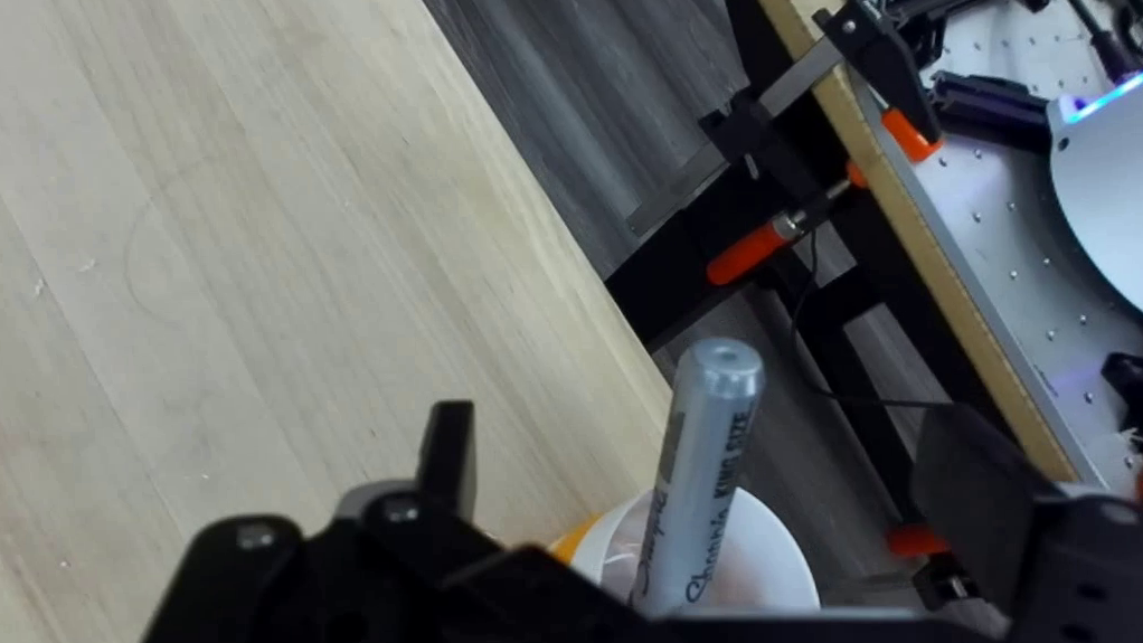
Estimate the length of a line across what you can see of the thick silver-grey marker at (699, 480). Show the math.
Physical size ~ 2.0 cm
Edge pixels: (657, 469), (734, 489)
Size in the image = sqrt((734 - 657)**2 + (489 - 469)**2) = 80 px
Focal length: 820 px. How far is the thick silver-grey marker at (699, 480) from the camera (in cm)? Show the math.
Depth = focal length * physical size / size in the image = 820 * 2.0 / 80 = 20.5 cm
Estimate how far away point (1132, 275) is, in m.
0.476
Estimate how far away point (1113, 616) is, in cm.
8.8
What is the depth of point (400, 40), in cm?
36.3
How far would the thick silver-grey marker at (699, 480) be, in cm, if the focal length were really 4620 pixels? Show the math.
Depth = focal length * physical size / size in the image = 4620 * 2.0 / 80 = 115.5 cm
